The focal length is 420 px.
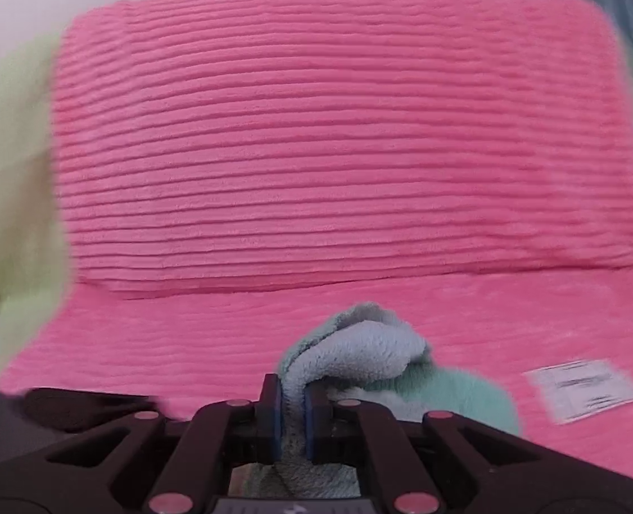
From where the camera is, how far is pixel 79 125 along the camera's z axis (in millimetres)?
498

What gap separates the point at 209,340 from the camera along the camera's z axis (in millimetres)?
418

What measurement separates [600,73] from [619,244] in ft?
0.885

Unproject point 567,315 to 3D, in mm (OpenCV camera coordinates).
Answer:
(282, 60, 406)

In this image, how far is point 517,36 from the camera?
1.644 feet

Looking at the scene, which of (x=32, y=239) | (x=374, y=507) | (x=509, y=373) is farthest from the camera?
(x=32, y=239)

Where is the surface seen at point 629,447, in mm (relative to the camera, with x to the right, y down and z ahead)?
(218, 125, 205)

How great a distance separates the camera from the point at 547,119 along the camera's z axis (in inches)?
19.93

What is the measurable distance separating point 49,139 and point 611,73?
0.873 m

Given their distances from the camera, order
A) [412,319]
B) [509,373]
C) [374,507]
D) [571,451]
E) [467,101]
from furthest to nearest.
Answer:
[467,101]
[412,319]
[509,373]
[571,451]
[374,507]

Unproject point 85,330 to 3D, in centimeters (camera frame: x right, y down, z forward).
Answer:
(-28.9, 8.9, 46.3)

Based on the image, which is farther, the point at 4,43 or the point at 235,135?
the point at 4,43

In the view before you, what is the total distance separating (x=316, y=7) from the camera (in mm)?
495

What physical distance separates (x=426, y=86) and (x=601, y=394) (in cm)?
40.8

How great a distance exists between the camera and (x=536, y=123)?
1.654 ft

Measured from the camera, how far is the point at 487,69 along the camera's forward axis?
49.7 centimetres

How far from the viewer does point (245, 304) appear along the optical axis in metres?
0.505

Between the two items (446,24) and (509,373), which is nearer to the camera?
(509,373)

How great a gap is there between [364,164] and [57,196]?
0.430 metres

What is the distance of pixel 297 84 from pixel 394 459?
490mm

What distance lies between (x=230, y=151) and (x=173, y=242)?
0.452 feet

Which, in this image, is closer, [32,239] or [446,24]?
[446,24]

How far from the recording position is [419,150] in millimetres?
500
